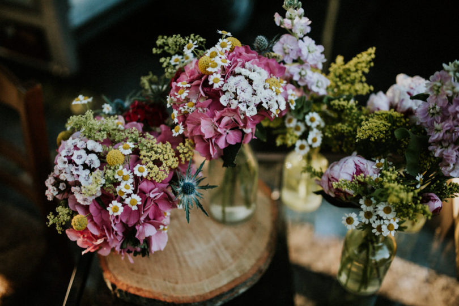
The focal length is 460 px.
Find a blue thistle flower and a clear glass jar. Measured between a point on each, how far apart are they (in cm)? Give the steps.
Blue thistle flower: pixel (190, 190), depth: about 60.2 cm
Clear glass jar: pixel (234, 187), depth: about 74.4 cm
Difference in the image plane: about 5.9 cm
Depth difference = 74.4 - 60.2 = 14.2 cm
Straight-line distance = sqrt(difference in the image plane^2 + depth difference^2) = sqrt(5.9^2 + 14.2^2) = 15.4 cm
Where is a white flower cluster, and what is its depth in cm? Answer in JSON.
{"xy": [253, 91], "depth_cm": 55.1}
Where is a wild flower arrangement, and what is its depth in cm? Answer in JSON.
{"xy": [122, 177], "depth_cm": 56.8}
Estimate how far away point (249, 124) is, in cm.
57.1
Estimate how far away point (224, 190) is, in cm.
74.5
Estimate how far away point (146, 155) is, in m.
0.591
